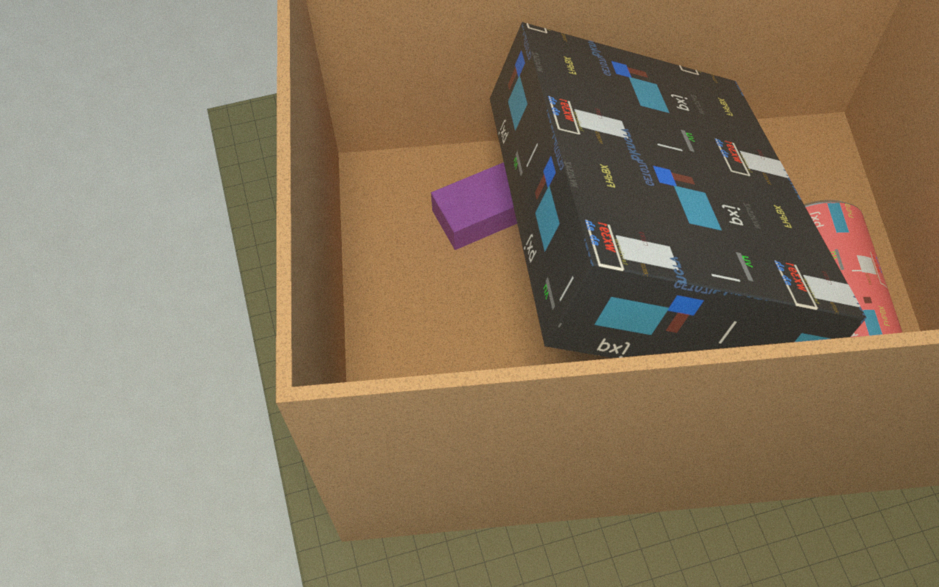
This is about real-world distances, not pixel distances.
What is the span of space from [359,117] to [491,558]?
32.2 centimetres

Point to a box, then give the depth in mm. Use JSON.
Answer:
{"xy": [655, 208], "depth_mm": 521}

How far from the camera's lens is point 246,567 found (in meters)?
1.394

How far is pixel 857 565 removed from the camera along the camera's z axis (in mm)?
600

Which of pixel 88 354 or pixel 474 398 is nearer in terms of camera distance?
pixel 474 398

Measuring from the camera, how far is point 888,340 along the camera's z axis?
1.408 ft

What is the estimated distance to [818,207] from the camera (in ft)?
2.111

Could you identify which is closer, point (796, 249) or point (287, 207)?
point (287, 207)

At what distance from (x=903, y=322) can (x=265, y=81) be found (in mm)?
1384

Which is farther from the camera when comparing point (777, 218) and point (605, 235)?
point (777, 218)

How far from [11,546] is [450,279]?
1.026m

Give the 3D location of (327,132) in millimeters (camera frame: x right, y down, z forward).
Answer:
(-96, -109, 678)

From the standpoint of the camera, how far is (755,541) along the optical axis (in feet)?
1.995

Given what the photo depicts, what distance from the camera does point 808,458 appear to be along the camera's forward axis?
0.552m

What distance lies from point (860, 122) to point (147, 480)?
1121mm

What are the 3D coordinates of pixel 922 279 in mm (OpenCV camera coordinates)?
(301, -9, 663)

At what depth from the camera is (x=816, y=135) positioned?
0.753m

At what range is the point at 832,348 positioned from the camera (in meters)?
0.428
